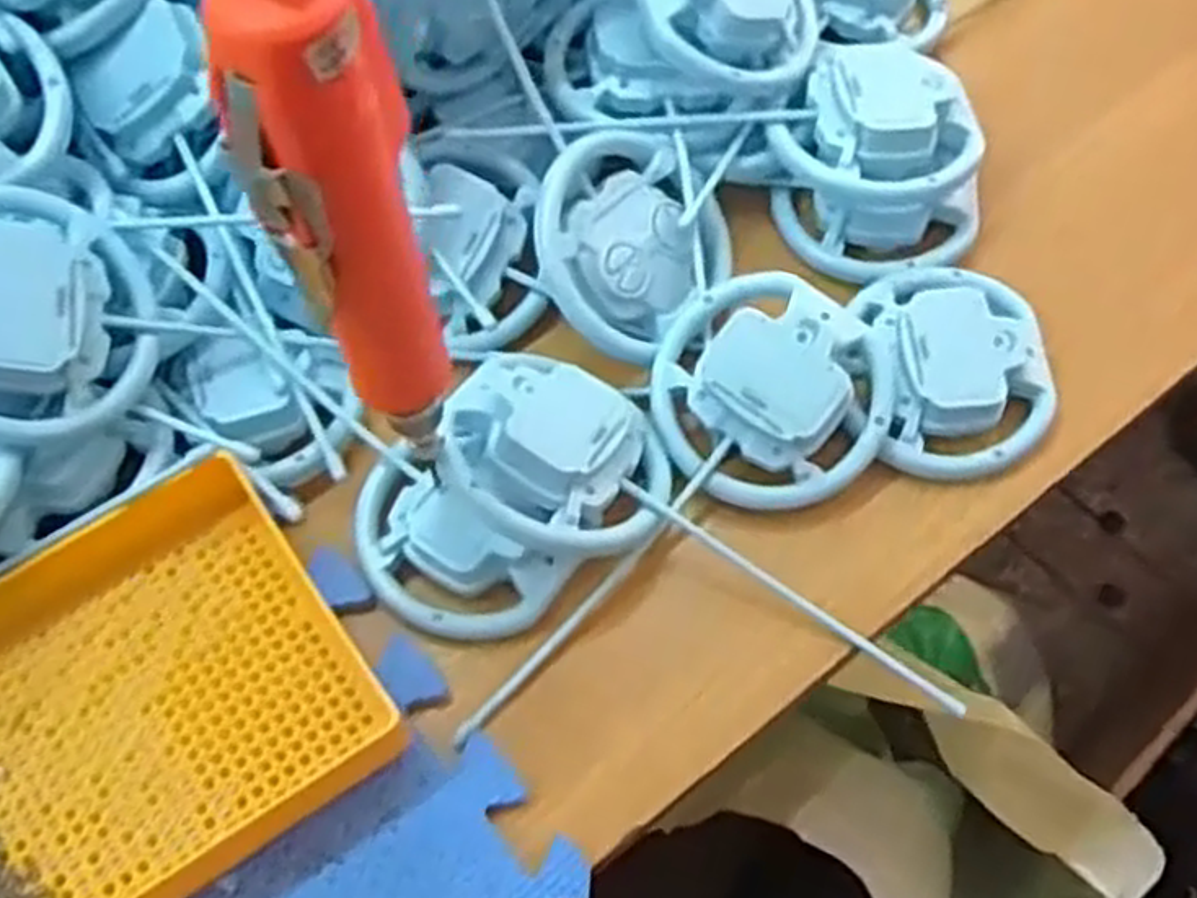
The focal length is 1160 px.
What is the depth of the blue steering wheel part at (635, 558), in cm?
49.7
